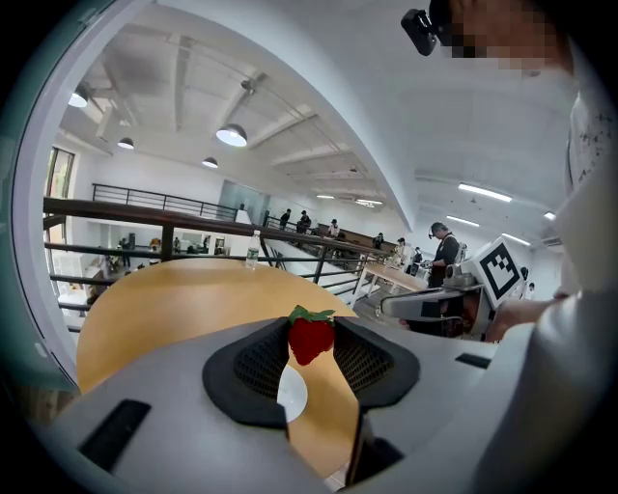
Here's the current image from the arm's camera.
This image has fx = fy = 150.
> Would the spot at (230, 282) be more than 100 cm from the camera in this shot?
No.
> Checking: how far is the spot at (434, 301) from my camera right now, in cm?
14.5 cm.
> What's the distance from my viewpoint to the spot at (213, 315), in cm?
43.6 cm.
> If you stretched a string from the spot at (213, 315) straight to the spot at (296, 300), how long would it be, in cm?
40.0 cm.
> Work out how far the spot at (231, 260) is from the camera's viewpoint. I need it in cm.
92.2 cm.
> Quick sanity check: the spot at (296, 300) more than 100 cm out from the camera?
No.
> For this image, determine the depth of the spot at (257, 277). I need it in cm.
81.0 cm.
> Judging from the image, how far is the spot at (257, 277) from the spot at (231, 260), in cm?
27.1 cm.
